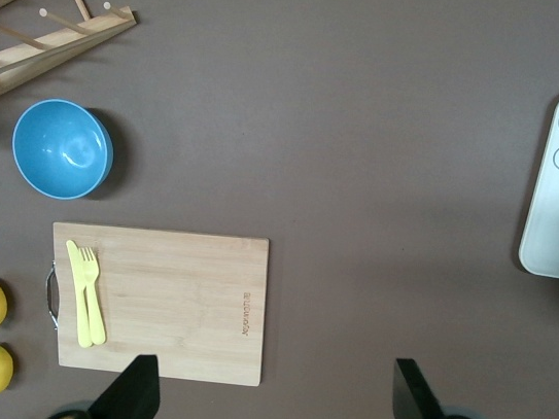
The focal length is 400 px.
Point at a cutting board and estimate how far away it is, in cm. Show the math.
Position in the image: (182, 294)
Opposite edges: (59, 295), (263, 312)
Size in the image = √((263 - 59)² + (312 - 295)²) = 205 px
Physical size ≈ 32.2 cm
Depth = focal length · physical size / size in the image = 400 · 32.2 / 205 = 62.8 cm
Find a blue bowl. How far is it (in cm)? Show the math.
Position in the image: (62, 143)
Opposite edges: (24, 112), (97, 186)
Size in the image = √((97 - 24)² + (186 - 112)²) = 104 px
Physical size ≈ 13.4 cm
Depth = focal length · physical size / size in the image = 400 · 13.4 / 104 = 51.5 cm
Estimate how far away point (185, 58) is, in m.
0.562
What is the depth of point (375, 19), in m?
0.542
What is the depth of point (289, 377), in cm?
63.8
